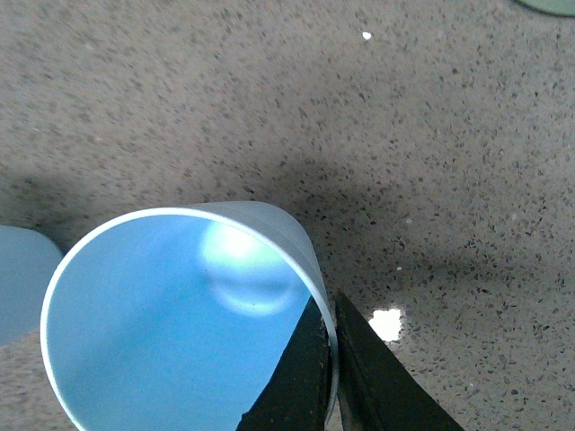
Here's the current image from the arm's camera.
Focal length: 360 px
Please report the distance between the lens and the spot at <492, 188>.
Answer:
17.7 cm
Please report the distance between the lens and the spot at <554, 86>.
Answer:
17.5 cm
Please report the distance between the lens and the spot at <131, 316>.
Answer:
12.4 cm
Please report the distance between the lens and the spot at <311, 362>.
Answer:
7.1 cm
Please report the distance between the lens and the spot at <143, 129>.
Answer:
19.6 cm
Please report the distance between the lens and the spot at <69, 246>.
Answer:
20.0 cm
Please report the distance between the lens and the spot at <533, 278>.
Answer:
17.4 cm
